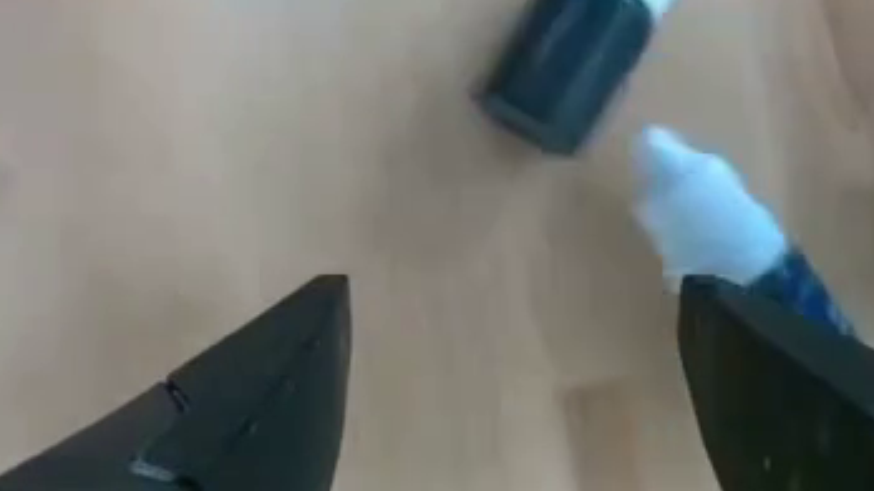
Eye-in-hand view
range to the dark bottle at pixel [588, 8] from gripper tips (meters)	0.044
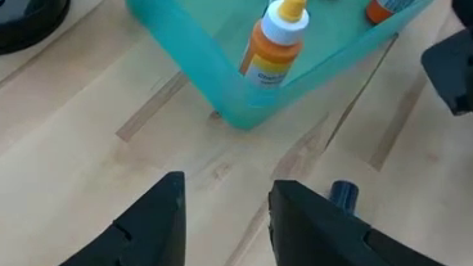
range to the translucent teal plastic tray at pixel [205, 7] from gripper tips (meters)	0.299
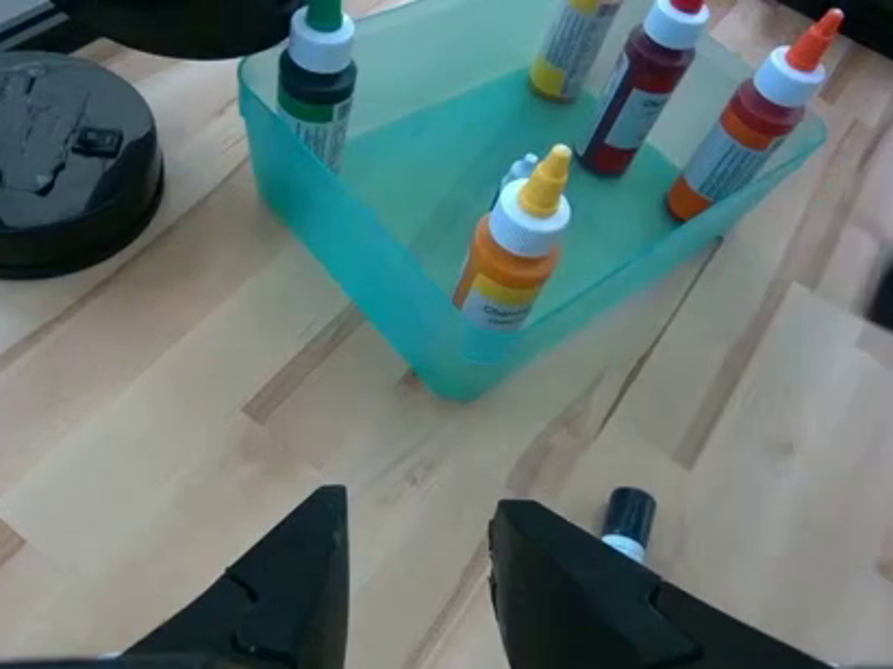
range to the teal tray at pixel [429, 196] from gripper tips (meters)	0.303
